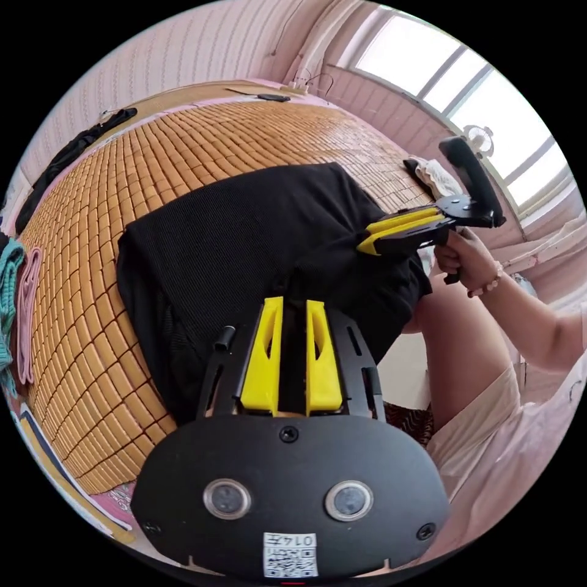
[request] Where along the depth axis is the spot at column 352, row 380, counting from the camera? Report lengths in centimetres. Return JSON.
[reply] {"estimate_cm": 6.9}
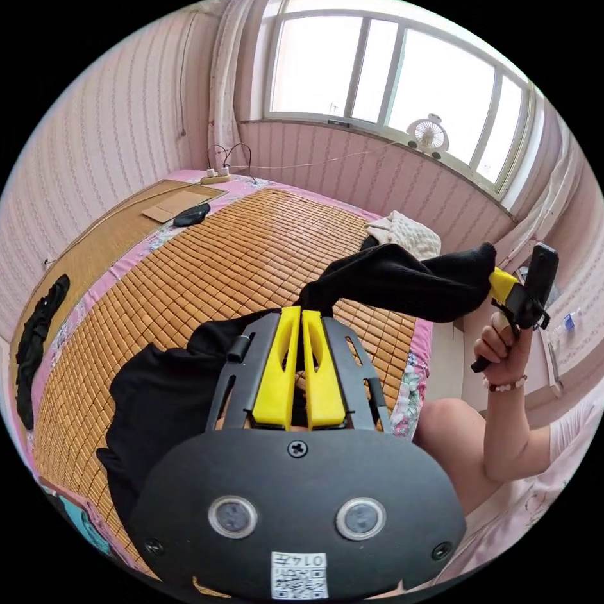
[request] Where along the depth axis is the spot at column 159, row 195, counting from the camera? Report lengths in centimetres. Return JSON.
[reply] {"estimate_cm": 96.5}
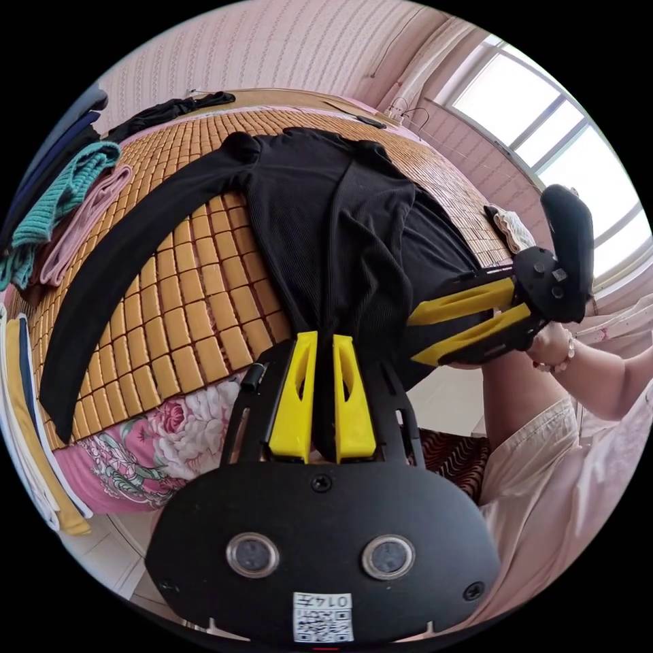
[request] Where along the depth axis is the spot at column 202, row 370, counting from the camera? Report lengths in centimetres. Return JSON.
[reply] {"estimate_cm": 18.3}
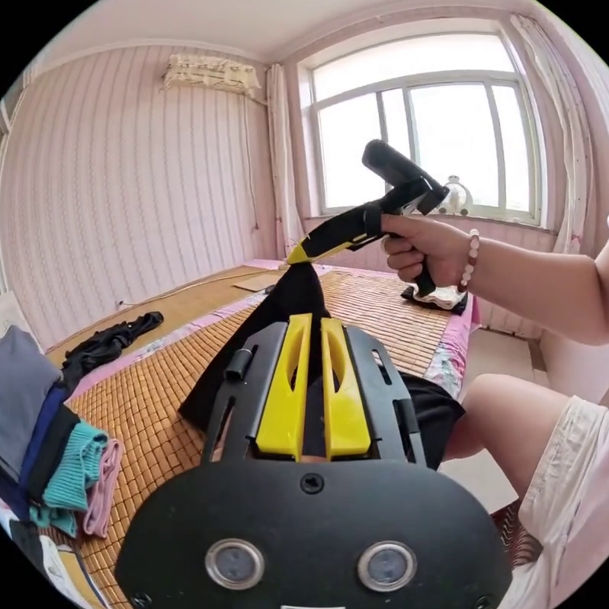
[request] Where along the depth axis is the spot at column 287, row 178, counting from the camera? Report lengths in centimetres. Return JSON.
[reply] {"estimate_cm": 253.2}
